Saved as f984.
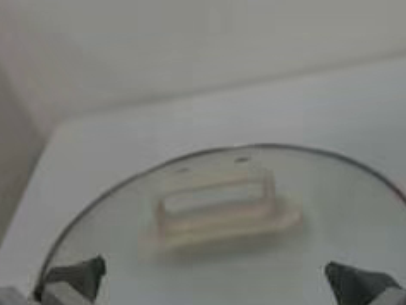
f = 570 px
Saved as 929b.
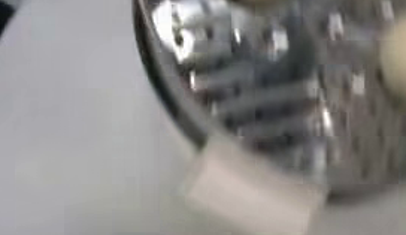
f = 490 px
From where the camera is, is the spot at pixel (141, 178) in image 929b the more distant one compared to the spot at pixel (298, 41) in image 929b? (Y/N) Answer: Y.
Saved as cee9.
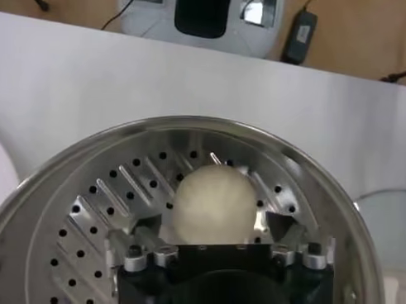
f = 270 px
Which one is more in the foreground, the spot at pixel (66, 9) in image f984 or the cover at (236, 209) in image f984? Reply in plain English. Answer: The cover at (236, 209) in image f984, by the look of it.
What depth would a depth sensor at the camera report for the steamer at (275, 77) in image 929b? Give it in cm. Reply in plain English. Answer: Maybe 39.1 cm.
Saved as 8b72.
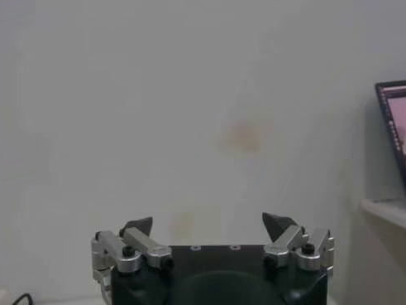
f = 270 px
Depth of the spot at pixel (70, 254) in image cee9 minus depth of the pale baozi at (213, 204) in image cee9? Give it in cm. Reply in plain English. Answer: It's 3.6 cm deeper.
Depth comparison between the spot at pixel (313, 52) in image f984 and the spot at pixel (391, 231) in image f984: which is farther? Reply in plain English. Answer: The spot at pixel (313, 52) in image f984 is the farther one.
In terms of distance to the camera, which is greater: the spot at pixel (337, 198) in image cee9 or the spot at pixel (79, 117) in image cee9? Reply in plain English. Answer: It's the spot at pixel (79, 117) in image cee9.
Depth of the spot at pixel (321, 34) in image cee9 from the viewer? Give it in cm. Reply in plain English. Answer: It's roughly 116.3 cm from the lens.
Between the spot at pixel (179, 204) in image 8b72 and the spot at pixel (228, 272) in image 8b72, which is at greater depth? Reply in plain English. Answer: The spot at pixel (179, 204) in image 8b72 is further.
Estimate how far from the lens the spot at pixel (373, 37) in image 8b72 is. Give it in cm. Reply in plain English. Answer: 60.2 cm.
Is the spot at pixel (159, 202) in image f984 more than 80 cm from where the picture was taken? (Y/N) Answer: N.
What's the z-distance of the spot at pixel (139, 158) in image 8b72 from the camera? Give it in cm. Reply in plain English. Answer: It's roughly 58.4 cm from the lens.
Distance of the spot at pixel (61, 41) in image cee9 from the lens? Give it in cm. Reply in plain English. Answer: About 37.2 cm from the camera.
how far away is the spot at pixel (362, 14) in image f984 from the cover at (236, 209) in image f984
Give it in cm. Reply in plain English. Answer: Looks like 33.3 cm.
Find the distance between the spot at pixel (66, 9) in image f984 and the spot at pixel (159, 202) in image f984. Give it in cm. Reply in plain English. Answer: roughly 30.9 cm
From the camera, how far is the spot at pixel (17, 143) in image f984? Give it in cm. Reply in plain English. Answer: I'd say 68.5 cm.
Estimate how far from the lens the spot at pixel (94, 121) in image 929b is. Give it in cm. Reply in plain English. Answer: Maybe 52.2 cm.
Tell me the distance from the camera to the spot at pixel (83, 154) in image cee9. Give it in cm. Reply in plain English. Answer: 17.4 cm, roughly.
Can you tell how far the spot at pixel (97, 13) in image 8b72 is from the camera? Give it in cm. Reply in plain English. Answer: About 56.4 cm from the camera.
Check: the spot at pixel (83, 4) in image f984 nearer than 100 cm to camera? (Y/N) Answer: Y.
